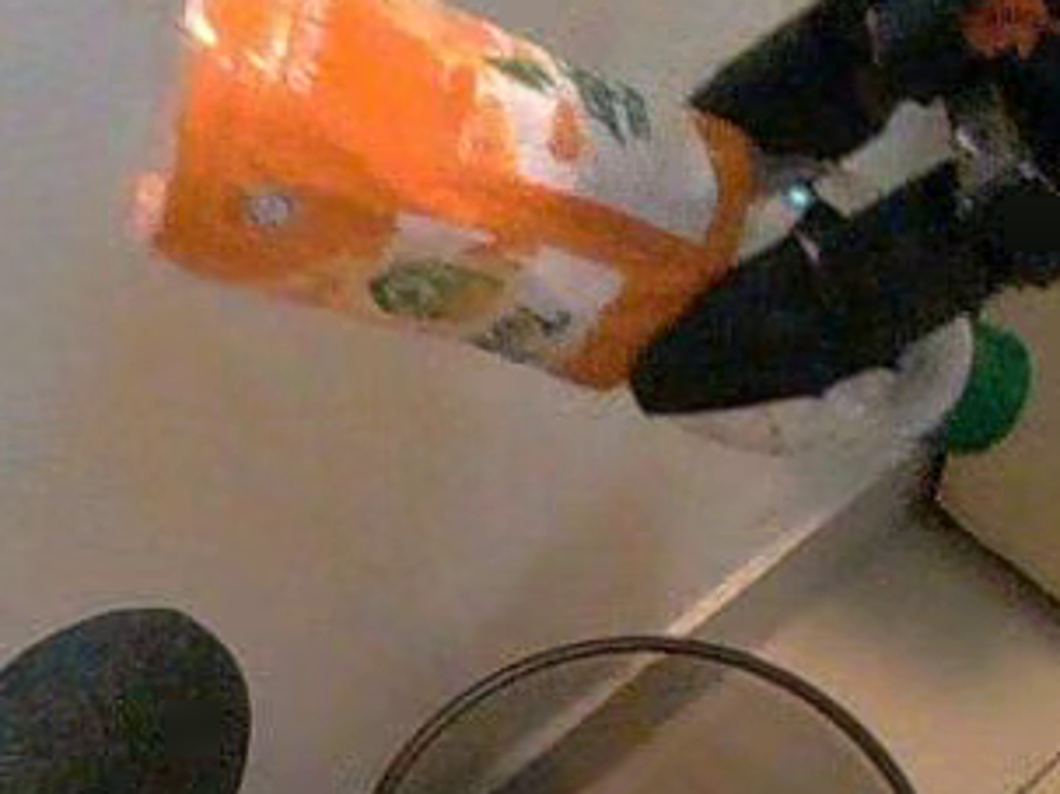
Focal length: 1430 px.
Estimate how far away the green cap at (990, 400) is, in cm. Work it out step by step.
Real span ≈ 2.6 cm
Opposite edges: (975, 453), (1011, 329)
Apparent span = sqrt((1011 - 975)^2 + (453 - 329)^2) = 129 px
Depth = focal length * real span / apparent span = 1430 * 2.6 / 129 = 28.8 cm
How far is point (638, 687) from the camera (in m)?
0.754
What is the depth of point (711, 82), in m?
0.282
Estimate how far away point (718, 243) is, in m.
0.249
